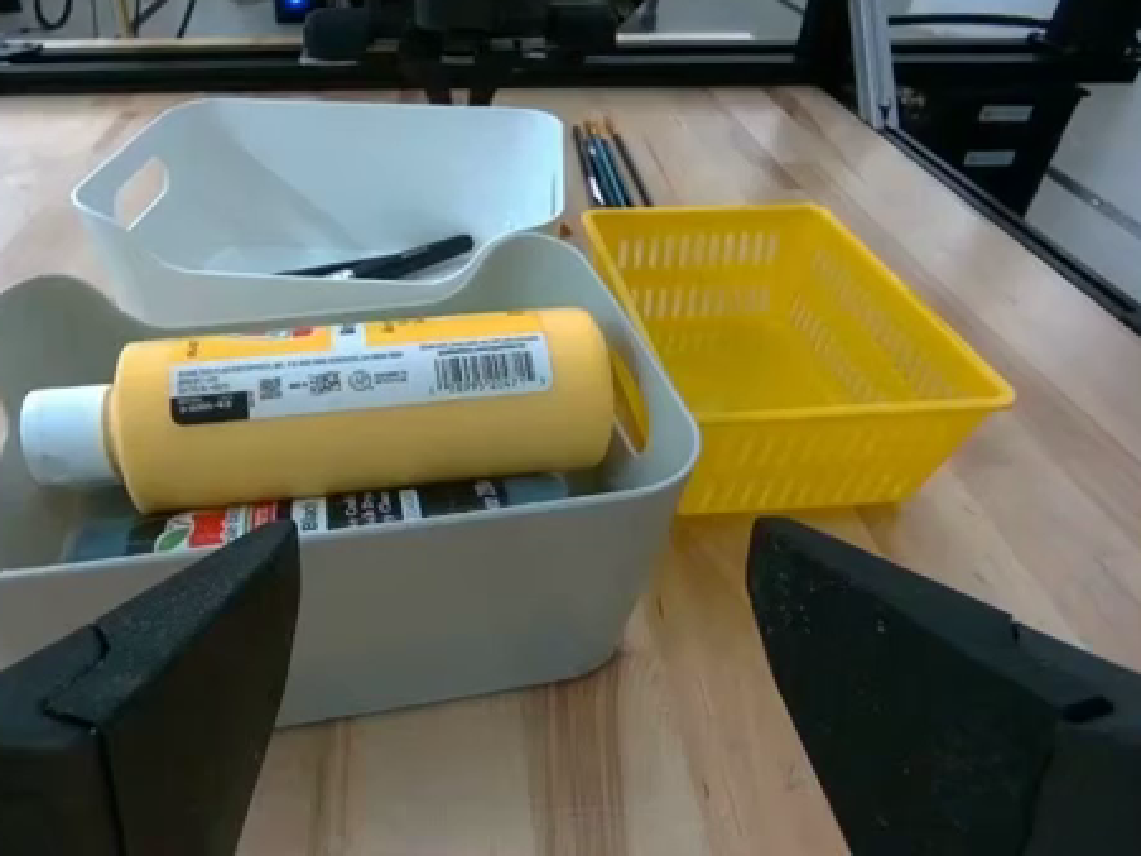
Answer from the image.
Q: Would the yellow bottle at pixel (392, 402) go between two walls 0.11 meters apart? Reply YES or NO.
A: YES
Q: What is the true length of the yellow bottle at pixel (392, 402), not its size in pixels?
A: 0.166 meters
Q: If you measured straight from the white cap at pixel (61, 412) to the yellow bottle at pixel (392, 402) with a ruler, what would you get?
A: 0.092 meters
